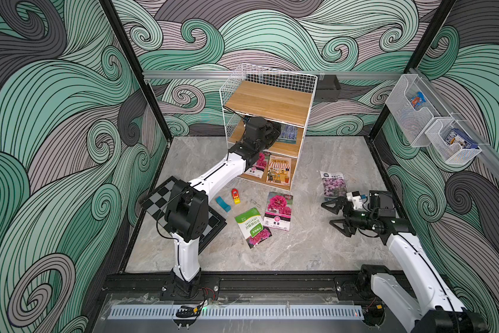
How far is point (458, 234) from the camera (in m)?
0.738
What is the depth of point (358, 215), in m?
0.691
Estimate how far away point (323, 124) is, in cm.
122.6
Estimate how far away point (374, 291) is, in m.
0.625
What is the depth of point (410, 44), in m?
0.882
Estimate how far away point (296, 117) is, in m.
0.725
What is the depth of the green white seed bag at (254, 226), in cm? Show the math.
True size ≈ 10.3 cm
Opposite edges: (242, 232), (265, 221)
Size in the image = √((265 − 242)² + (232 − 221)²) = 25 px
Focal length ≈ 210 px
Distance from the camera = focal length × true size ÷ size in the image = 210 × 10.3 ÷ 25 = 86.5 cm
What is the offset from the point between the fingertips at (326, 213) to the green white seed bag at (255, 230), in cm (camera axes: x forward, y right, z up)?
8.6, -26.5, -9.4
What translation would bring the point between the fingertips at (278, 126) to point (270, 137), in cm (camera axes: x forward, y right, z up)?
-10.1, -3.8, -5.4
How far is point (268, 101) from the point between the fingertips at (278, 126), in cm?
12.2
